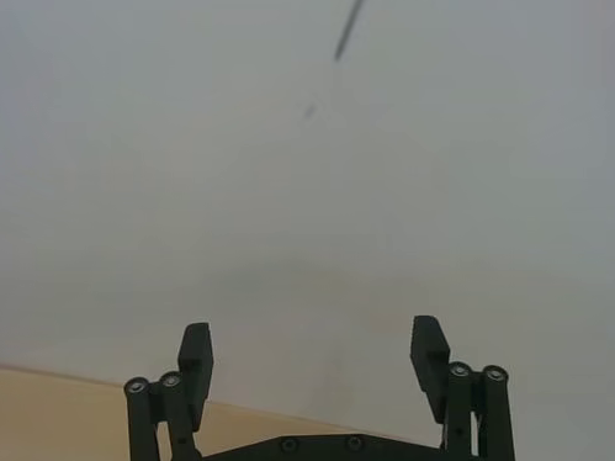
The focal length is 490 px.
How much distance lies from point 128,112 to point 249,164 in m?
0.056

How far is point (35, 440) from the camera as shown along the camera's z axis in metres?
0.318

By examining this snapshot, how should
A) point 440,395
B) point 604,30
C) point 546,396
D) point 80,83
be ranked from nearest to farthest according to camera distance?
point 440,395 < point 604,30 < point 80,83 < point 546,396

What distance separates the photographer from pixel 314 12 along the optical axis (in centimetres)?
18.0

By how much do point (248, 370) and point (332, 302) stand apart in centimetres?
7.5

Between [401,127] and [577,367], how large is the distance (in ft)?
0.563

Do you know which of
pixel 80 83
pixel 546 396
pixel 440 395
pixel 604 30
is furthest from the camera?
pixel 546 396

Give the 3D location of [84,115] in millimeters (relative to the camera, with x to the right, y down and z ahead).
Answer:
(-98, -51, 208)

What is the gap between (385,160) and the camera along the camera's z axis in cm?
21.0

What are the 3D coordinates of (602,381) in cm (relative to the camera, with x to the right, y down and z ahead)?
(16.1, 8.3, 27.1)

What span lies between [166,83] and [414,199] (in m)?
0.118

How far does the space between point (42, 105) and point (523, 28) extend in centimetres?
19.8

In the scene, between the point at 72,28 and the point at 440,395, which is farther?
the point at 72,28

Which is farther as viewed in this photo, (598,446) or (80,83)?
(598,446)

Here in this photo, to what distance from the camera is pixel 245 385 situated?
0.297m

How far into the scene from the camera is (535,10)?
17.6cm

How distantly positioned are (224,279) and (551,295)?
16.4 cm

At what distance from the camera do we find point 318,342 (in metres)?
0.272

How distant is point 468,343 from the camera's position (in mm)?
264

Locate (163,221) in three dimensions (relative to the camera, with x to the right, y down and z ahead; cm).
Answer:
(-7.1, -0.5, 23.5)

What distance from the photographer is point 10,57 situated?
195mm

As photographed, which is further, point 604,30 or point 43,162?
point 43,162

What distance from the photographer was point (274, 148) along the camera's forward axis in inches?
8.30
